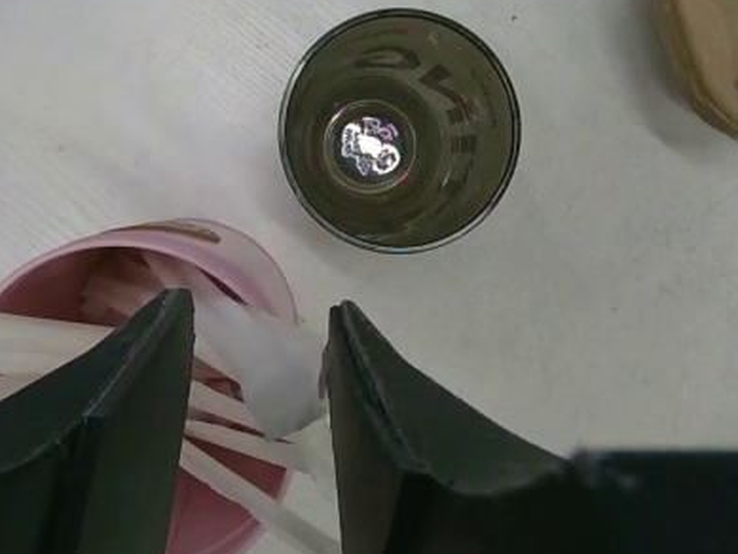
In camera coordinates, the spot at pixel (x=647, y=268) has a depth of 38.7 centimetres.
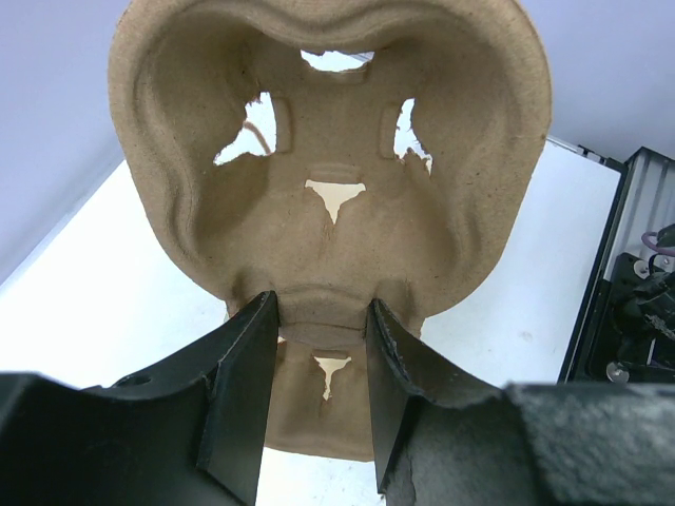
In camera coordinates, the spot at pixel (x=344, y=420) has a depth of 19.7 centimetres.
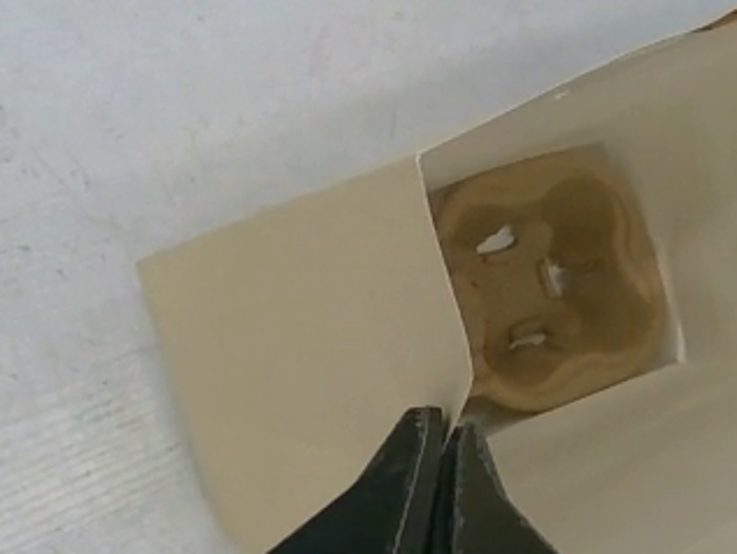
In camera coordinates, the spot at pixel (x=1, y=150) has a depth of 40.7 centimetres.
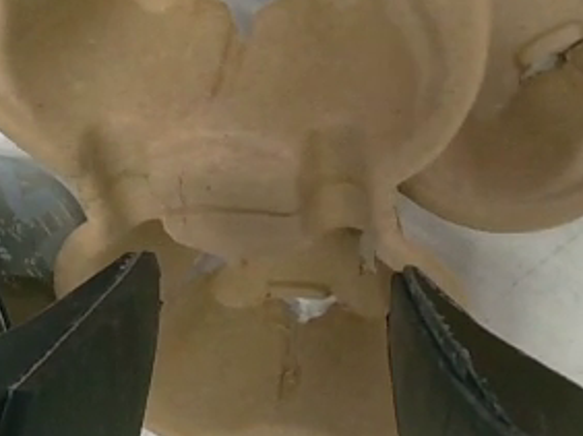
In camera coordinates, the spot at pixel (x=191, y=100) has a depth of 17.3 centimetres.
